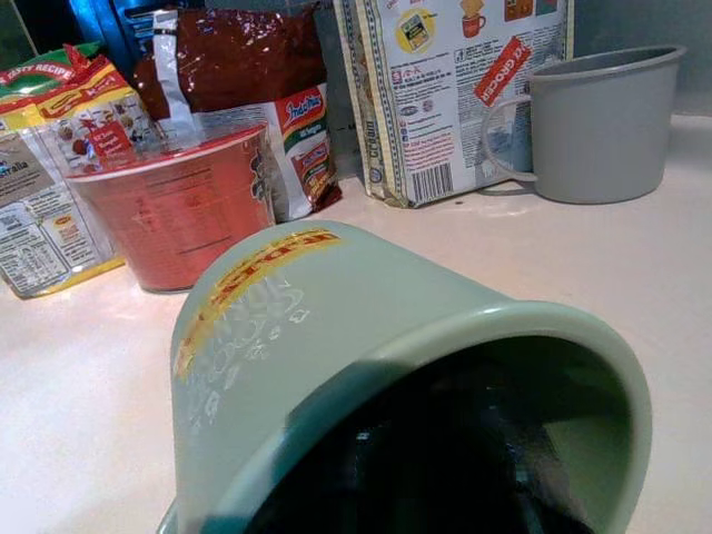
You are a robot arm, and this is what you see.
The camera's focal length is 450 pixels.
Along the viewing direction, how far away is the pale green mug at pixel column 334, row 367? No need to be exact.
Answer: 6 cm from the camera.
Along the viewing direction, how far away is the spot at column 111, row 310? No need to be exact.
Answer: 29 cm from the camera.
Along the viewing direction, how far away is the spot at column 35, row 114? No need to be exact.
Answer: 32 cm from the camera.
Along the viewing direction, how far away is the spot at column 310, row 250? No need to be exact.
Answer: 10 cm from the camera.
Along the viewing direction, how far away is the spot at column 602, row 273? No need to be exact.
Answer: 21 cm from the camera.
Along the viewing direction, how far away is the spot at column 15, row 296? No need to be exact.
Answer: 35 cm from the camera.
